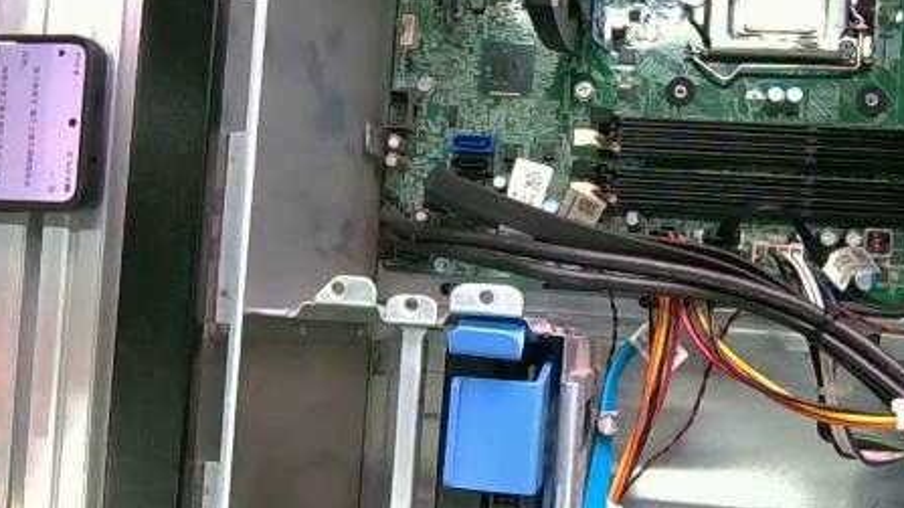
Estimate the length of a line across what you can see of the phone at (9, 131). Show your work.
True size ≈ 7.8 cm
Edge pixels: (9, 37), (9, 207)
Size in pixels = 207 - 37 = 170 px
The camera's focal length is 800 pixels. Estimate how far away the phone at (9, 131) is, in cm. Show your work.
Depth = focal length * true size / size in pixels = 800 * 7.8 / 170 = 36.7 cm
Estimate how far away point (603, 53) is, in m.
0.327
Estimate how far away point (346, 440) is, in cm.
32.4
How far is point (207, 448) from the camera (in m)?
0.183
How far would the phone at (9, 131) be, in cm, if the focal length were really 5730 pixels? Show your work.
Depth = focal length * true size / size in pixels = 5730 * 7.8 / 170 = 262.9 cm
